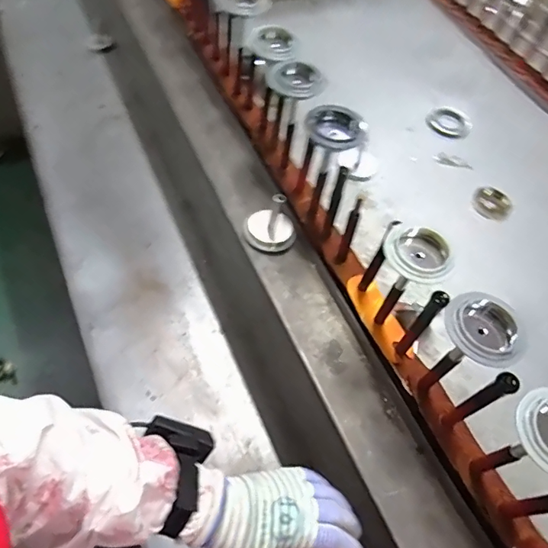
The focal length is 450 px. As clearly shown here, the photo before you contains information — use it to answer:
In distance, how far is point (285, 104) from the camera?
2.292ft

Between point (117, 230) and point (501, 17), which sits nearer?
point (117, 230)

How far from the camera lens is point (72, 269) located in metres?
0.85

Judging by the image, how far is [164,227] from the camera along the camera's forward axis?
903 millimetres

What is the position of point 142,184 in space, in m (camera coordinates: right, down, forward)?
(-0.276, -0.188, 0.948)

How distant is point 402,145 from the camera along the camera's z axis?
0.85 m

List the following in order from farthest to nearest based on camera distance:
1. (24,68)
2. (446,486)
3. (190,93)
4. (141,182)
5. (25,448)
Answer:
1. (24,68)
2. (141,182)
3. (190,93)
4. (446,486)
5. (25,448)

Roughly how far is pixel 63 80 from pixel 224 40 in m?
0.53

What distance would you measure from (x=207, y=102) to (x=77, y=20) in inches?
25.59

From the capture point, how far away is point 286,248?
70.5cm

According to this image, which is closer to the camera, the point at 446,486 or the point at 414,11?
the point at 446,486

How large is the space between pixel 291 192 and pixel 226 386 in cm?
34.0

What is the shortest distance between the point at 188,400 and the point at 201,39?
708 mm

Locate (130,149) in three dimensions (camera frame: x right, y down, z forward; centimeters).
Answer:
(-31.8, -27.7, 100.4)

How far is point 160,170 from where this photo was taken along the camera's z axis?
1.02 meters

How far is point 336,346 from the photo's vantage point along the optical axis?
63.6cm

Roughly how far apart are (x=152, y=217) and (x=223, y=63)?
32.7cm

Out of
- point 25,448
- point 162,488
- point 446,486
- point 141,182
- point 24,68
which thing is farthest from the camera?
point 24,68

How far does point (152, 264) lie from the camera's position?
86.2 centimetres

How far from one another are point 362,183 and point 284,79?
24.9 cm

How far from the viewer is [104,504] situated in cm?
36.1

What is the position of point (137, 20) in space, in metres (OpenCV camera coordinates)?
(-0.300, -0.556, 0.989)
